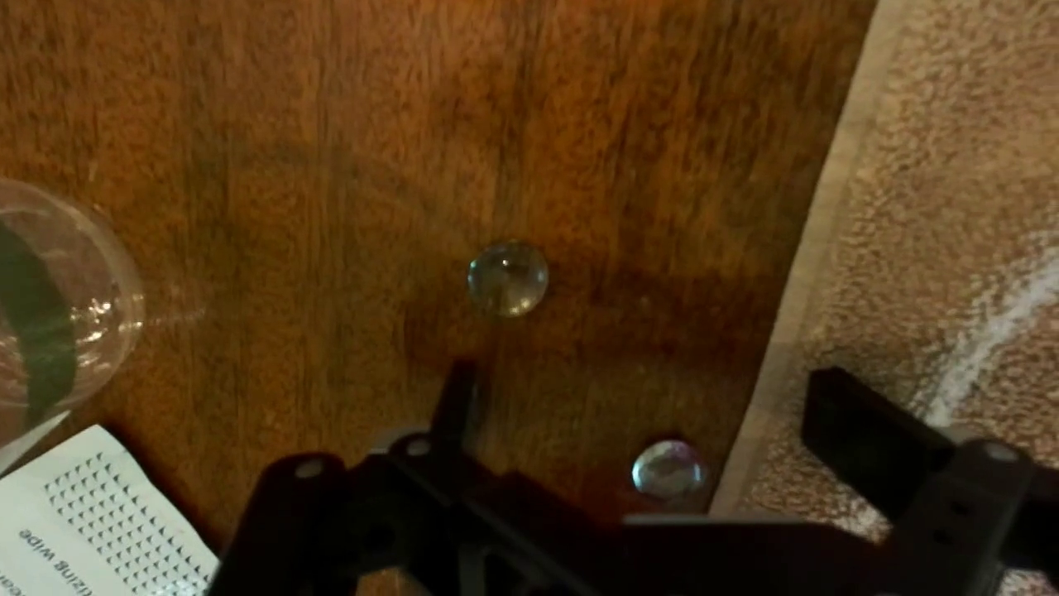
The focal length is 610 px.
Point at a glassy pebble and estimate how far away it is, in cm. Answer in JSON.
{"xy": [668, 468], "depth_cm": 16.4}
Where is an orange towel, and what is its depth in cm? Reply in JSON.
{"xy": [952, 165], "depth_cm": 13.6}
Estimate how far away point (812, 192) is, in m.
0.14
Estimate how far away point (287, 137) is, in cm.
14.1
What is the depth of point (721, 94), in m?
0.14
